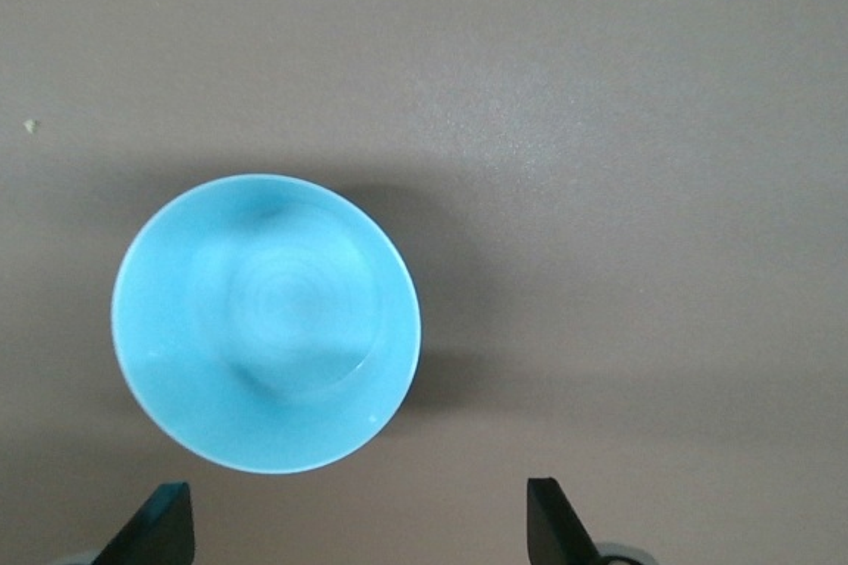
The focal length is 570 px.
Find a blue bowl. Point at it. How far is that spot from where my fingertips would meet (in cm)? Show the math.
Where the fingertips would meet: at (360, 493), depth ≈ 16.4 cm
Blue bowl: at (268, 317), depth ≈ 26.3 cm
Forward = object depth - fingertip depth = 26.3 - 16.4 = 9.9 cm
Right of the fingertips ≈ -4.9 cm
Down from the fingertips ≈ -4.6 cm
Distance = sqrt(forward^2 + right^2 + down^2) = sqrt(9.9^2 + (-4.9)^2 + (-4.6)^2) = 12.0 cm
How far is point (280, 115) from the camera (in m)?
0.248
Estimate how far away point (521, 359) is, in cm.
26.5
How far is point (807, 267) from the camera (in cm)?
25.3
